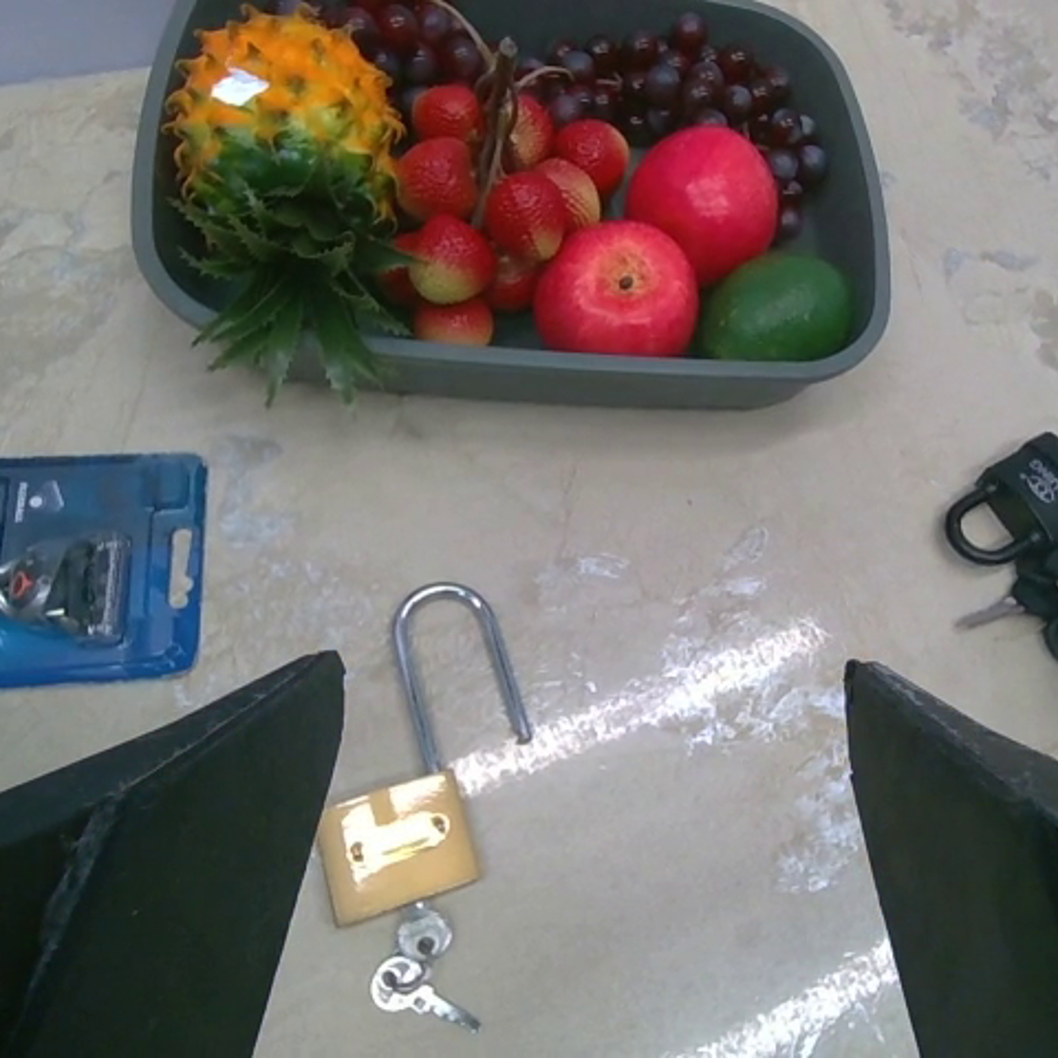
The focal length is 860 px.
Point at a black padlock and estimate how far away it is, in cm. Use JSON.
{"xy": [1043, 490], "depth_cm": 44.6}
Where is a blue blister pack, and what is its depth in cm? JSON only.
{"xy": [58, 563], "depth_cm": 35.2}
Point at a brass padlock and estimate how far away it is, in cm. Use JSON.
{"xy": [395, 847], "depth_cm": 33.6}
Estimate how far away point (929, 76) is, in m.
0.59
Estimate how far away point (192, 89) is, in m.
0.36
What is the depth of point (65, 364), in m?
0.40
